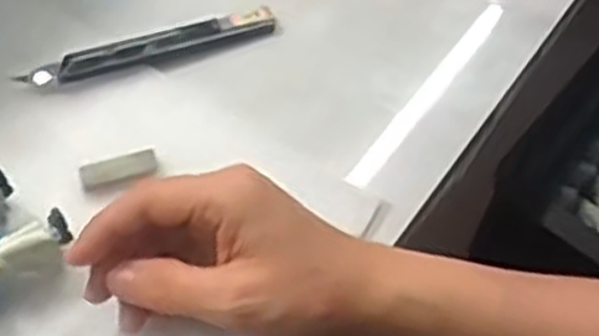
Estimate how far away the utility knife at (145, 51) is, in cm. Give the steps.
Edge pixels: (15, 82), (276, 18)
Real size across the line of sight ≈ 14.4 cm
Size in pixels = √((276 - 15)² + (82 - 18)²) = 269 px
Focal length ≈ 880 px
Distance from the camera = focal length · real size / size in pixels = 880 · 14.4 / 269 = 47.1 cm
